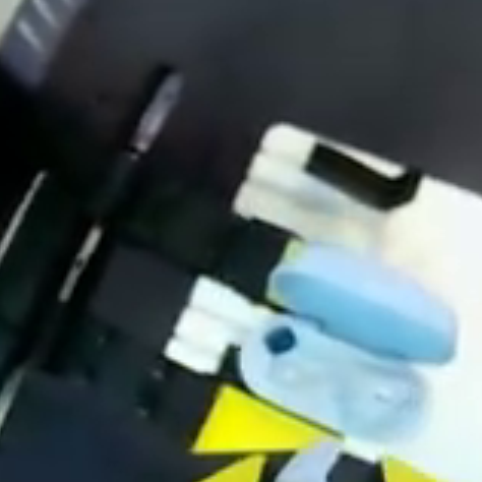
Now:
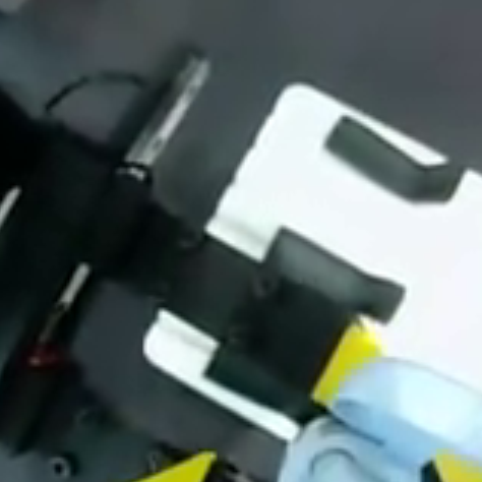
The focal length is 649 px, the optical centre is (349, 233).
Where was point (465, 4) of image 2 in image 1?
[415, 39]
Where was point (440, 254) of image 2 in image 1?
[409, 247]
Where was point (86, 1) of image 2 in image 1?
[93, 74]
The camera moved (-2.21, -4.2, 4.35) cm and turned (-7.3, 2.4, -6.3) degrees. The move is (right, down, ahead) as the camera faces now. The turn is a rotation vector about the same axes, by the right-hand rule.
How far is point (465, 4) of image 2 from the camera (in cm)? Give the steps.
In image 1: (415, 39)
Lens distortion: too large to triangulate
Depth: about 33.5 cm
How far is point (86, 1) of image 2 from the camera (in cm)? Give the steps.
In image 1: (93, 74)
Lens distortion: too large to triangulate
Depth: about 33.2 cm
